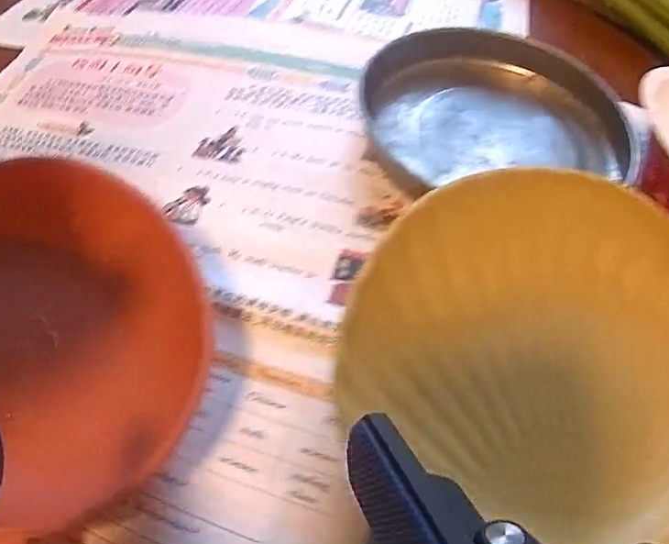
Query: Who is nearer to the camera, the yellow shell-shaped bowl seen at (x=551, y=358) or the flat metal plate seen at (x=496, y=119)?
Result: yellow shell-shaped bowl
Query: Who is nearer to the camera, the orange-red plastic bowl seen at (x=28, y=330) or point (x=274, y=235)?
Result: orange-red plastic bowl seen at (x=28, y=330)
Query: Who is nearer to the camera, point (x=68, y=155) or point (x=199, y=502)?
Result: point (x=199, y=502)
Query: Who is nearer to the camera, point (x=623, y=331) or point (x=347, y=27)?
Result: point (x=623, y=331)
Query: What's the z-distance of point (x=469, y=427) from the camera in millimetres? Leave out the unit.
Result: 170
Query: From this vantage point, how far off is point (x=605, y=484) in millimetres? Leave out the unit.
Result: 160
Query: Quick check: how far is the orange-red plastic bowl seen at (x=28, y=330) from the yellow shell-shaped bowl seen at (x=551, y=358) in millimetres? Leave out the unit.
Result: 186
